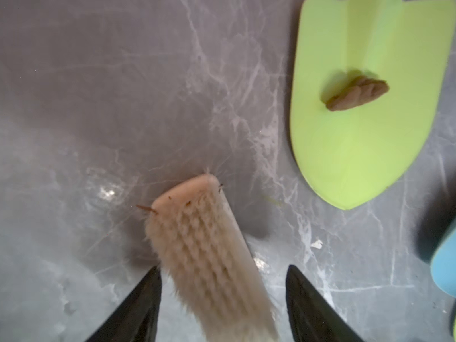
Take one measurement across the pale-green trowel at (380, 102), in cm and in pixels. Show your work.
True size ≈ 7.4 cm
Endpoints: (291, 92), (436, 109)
Apparent size = √((436 - 291)² + (109 - 92)²) = 146 px
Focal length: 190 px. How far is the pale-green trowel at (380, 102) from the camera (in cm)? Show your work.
Depth = focal length × true size / apparent size = 190 × 7.4 / 146 = 9.6 cm
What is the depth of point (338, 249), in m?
0.12
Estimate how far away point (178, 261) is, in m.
0.08
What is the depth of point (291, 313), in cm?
9.1
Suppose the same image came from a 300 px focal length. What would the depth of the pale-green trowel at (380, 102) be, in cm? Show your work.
Depth = focal length × true size / apparent size = 300 × 7.4 / 146 = 15.2 cm
